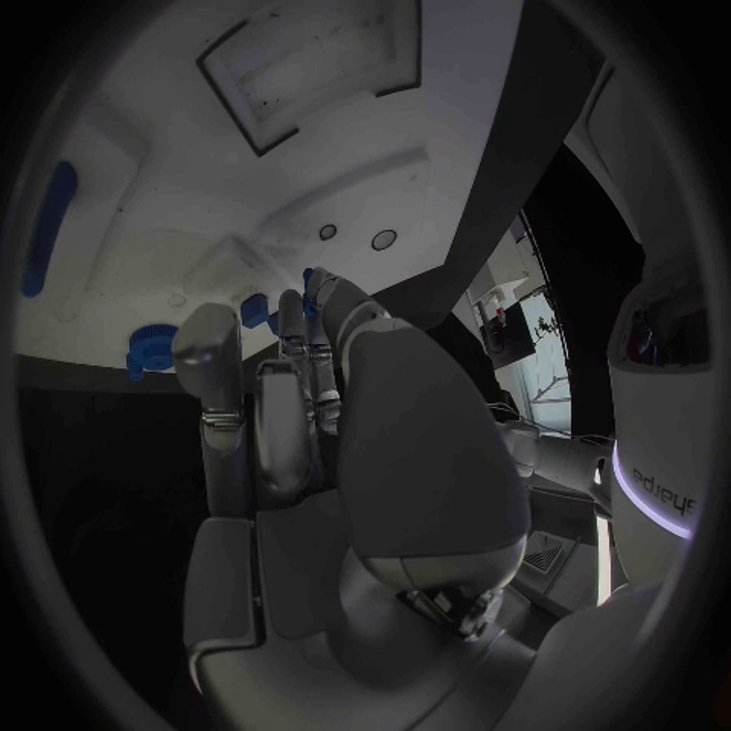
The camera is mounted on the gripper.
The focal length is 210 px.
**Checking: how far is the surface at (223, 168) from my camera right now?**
I'd say 6.5 centimeters.

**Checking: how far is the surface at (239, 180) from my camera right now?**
I'd say 7.5 centimeters.

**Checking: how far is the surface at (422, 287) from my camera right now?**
I'd say 29.7 centimeters.

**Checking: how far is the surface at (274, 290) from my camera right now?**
I'd say 16.3 centimeters.

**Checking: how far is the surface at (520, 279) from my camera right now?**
I'd say 127.8 centimeters.

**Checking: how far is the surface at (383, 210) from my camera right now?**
I'd say 12.4 centimeters.

